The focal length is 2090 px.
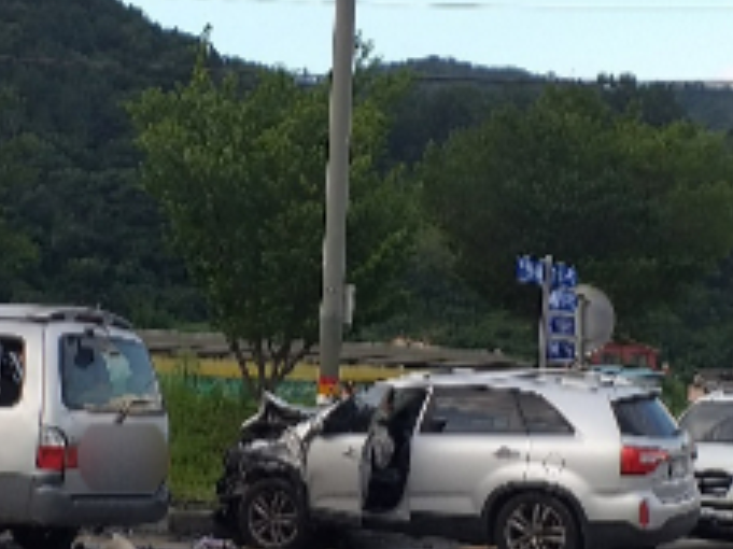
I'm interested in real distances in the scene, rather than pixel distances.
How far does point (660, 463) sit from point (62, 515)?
4.86 metres

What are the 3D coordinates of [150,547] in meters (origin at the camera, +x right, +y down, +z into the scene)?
(-1.86, 2.35, 17.91)

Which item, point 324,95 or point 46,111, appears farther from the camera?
point 46,111

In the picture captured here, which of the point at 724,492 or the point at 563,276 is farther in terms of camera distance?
the point at 563,276

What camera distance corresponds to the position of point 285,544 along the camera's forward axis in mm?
17950

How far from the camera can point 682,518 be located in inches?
676

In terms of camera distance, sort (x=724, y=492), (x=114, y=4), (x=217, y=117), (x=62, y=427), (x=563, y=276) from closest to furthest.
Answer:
(x=62, y=427), (x=724, y=492), (x=563, y=276), (x=217, y=117), (x=114, y=4)

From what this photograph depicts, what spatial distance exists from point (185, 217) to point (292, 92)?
405 centimetres

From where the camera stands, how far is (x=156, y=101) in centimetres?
4906

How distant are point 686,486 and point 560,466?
122 cm

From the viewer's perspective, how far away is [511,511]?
17.0 meters

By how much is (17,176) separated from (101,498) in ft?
56.9

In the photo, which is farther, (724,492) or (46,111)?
(46,111)

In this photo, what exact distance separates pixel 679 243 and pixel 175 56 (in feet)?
86.6

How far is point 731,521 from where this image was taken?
62.7 ft

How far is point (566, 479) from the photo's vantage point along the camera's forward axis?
55.2 ft

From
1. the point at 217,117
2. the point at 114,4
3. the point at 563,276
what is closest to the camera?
the point at 563,276

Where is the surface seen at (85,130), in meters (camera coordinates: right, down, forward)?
(-9.37, -4.79, 69.88)

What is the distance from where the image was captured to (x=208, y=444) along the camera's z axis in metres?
23.9

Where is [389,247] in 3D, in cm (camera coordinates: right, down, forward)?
(51, -62, 4828)

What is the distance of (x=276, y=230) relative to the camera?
4717 cm

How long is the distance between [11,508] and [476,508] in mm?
3952

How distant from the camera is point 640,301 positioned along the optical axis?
261ft
